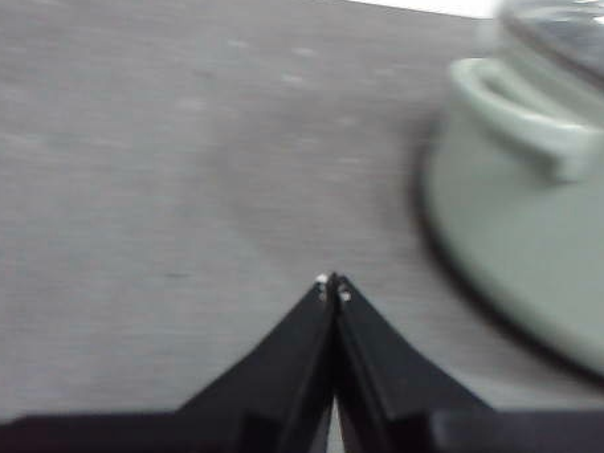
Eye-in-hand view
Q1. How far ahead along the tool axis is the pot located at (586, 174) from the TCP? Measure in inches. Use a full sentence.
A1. In the gripper's forward direction, the gap from the tips to the pot located at (586, 174) measures 4.6 in.

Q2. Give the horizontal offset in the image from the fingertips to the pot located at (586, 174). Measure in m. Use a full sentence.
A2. Relative to the jaws, the side-to-side position of the pot located at (586, 174) is 0.103 m right.

